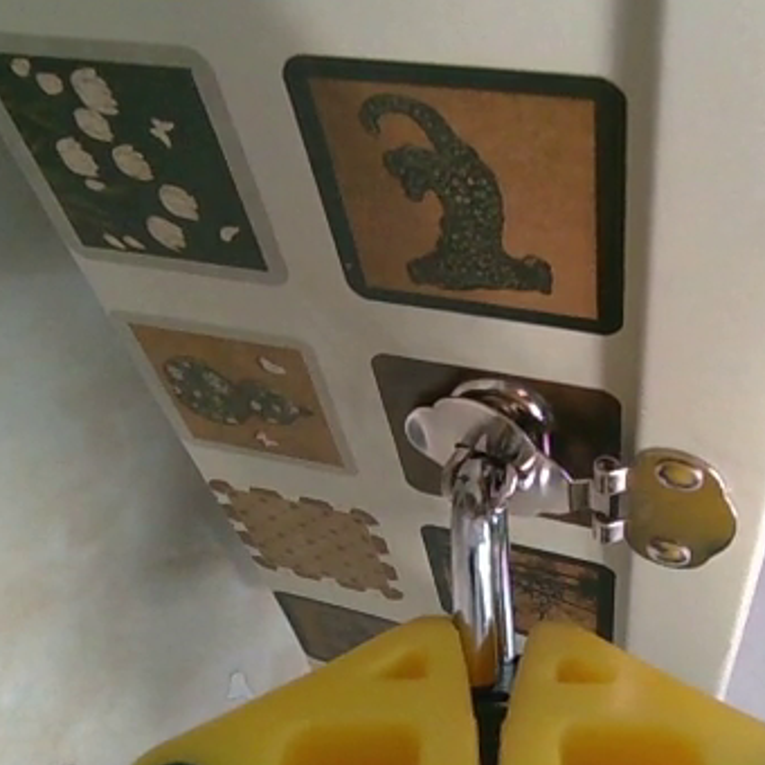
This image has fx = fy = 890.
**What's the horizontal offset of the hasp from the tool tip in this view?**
Probably 2 centimetres right.

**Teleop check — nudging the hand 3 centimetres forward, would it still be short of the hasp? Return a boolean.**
false

